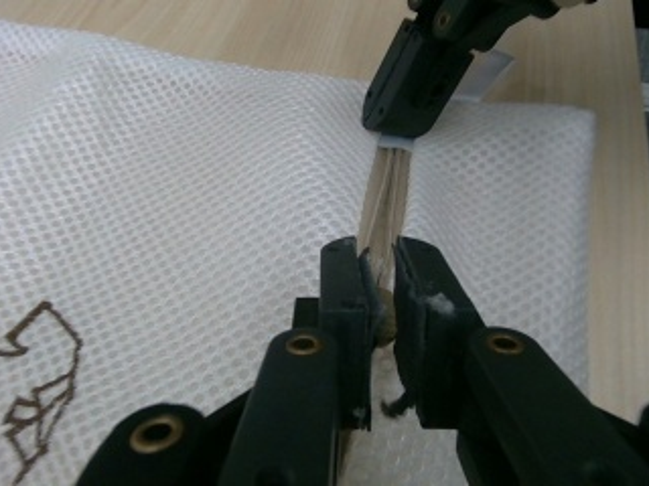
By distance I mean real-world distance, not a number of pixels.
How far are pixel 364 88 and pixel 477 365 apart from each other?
0.149 m

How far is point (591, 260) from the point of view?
15.4 centimetres

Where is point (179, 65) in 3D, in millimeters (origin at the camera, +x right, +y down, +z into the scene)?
(-63, -78, 195)

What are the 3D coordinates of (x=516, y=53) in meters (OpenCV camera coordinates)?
(0.091, -0.090, 0.204)

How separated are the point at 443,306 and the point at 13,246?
0.153m

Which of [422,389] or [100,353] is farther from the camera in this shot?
[100,353]

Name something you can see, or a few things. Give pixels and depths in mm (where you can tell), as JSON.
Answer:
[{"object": "dark line drawing", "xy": [23, 403], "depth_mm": 132}, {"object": "slider", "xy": [380, 304]}]

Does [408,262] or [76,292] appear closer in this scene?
[408,262]

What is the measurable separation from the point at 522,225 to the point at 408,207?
40 millimetres

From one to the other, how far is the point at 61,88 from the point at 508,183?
0.596 feet

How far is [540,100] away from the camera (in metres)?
0.191

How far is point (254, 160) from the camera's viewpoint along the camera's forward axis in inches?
6.81

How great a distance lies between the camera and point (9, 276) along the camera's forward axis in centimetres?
15.1

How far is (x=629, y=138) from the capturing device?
18.1cm

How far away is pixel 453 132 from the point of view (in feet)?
0.555

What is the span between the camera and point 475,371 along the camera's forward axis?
0.207 ft

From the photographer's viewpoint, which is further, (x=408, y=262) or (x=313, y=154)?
(x=313, y=154)

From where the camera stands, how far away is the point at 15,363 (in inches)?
5.42
